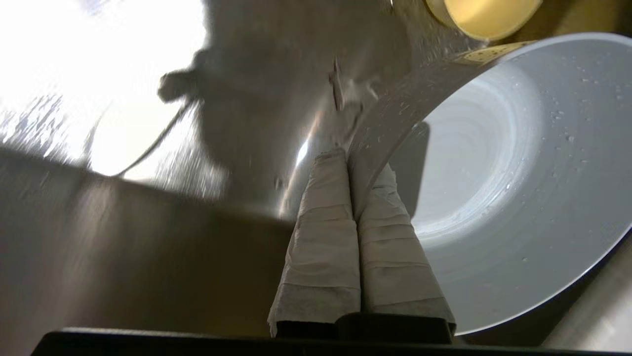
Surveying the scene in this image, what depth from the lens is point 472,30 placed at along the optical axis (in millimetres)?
292

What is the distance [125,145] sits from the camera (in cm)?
27.5

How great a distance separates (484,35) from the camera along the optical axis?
11.39 inches

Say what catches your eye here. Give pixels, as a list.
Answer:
- grey-blue bowl (504, 173)
